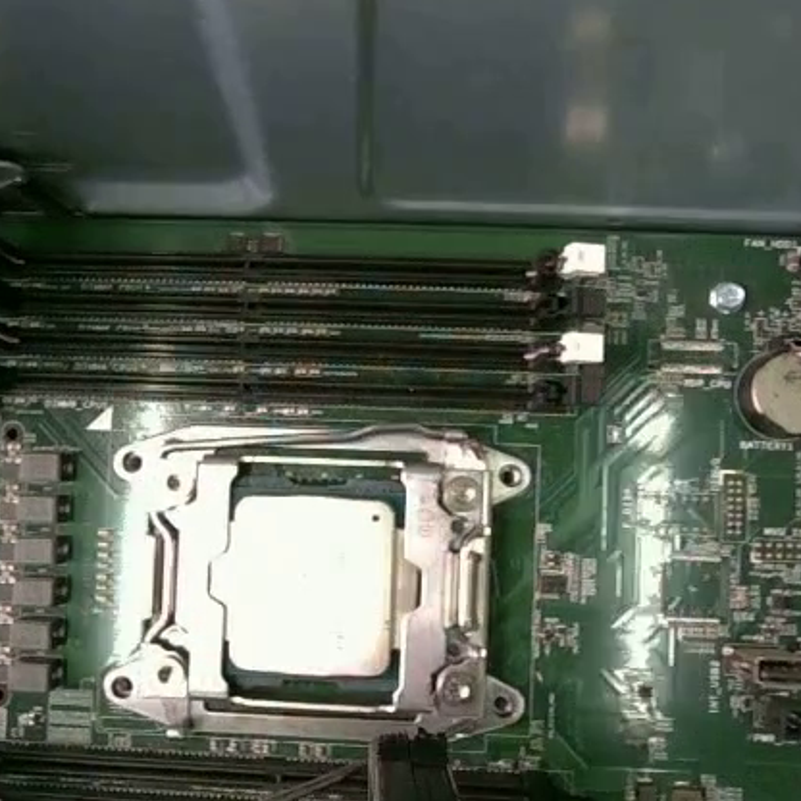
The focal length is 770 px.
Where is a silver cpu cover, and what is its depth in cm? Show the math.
Position in the image: (314, 584)
Edges: (310, 735), (321, 429)
Size in pixels = sqrt((321 - 310)^2 + (735 - 429)^2) = 306 px
True size: about 7.5 cm
Distance = focal length * true size / size in pixels = 770 * 7.5 / 306 = 18.9 cm
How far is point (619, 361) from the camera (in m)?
0.188
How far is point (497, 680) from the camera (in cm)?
18.5
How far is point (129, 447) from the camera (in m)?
0.191
